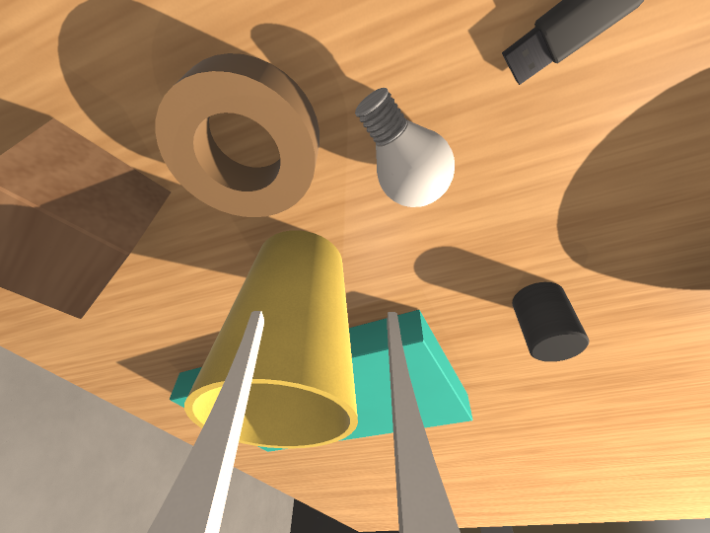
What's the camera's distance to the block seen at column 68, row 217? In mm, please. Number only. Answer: 130
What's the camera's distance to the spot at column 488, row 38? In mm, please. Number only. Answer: 123
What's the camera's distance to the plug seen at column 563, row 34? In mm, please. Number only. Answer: 113
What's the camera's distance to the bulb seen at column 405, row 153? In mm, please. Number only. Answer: 127
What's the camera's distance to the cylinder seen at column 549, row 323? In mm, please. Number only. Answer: 190
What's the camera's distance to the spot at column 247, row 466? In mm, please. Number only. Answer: 477
